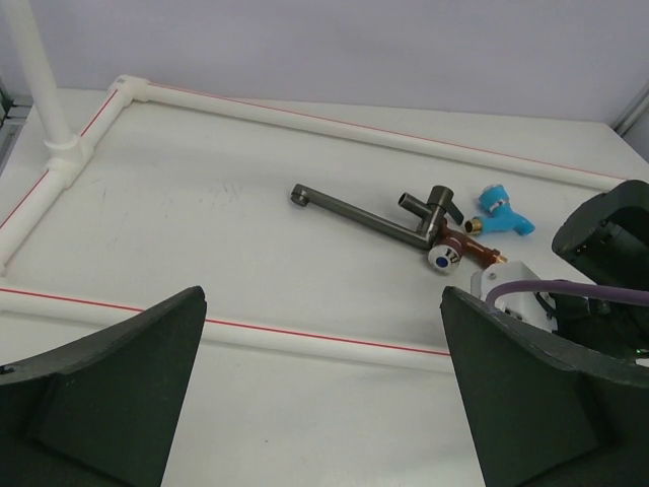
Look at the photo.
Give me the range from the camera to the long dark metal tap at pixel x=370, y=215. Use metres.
0.523
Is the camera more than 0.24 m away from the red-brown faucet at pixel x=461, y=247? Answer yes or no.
yes
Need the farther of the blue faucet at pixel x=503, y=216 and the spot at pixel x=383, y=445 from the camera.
blue faucet at pixel x=503, y=216
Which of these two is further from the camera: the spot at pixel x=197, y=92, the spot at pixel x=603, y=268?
spot at pixel x=197, y=92
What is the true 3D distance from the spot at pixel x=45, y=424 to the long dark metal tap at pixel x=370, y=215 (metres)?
0.474
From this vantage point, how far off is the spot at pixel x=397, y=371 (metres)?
0.413
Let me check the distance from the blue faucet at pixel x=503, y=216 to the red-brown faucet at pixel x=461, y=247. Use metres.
0.114
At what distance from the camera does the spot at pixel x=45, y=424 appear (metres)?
0.067
